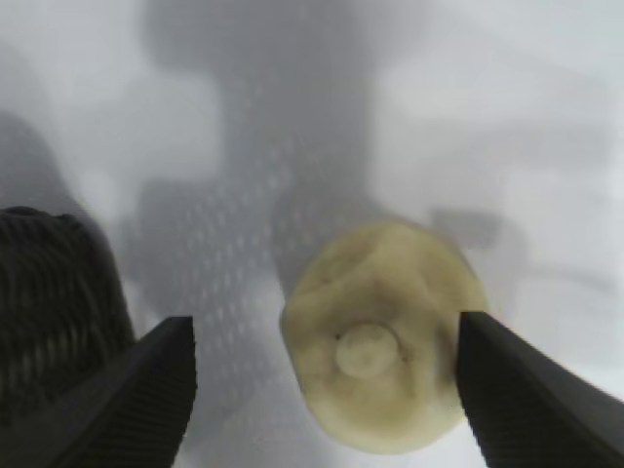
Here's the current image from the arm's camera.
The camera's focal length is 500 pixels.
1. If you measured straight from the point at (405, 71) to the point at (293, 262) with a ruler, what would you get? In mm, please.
72
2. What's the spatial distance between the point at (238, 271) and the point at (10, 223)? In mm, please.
79
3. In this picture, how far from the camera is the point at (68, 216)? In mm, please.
206
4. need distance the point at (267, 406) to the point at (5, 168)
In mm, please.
153
